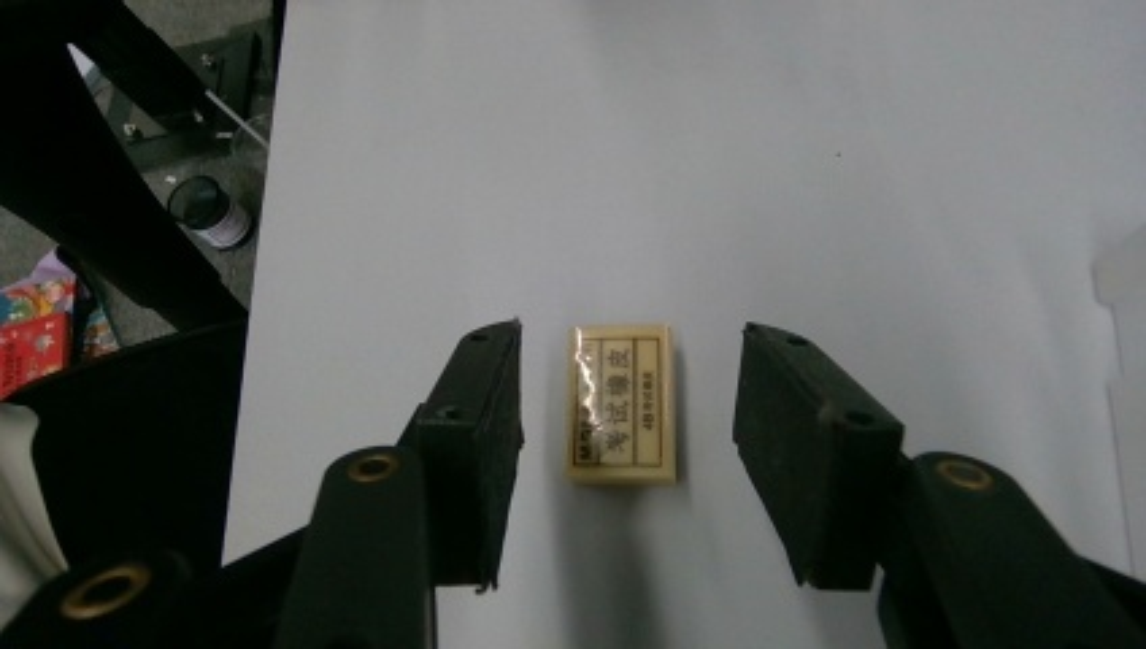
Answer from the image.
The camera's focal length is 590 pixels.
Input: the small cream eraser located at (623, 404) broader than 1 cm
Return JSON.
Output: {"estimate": true}
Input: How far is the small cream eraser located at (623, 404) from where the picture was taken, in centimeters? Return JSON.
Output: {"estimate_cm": 12.2}
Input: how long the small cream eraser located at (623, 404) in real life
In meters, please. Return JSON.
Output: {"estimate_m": 0.033}
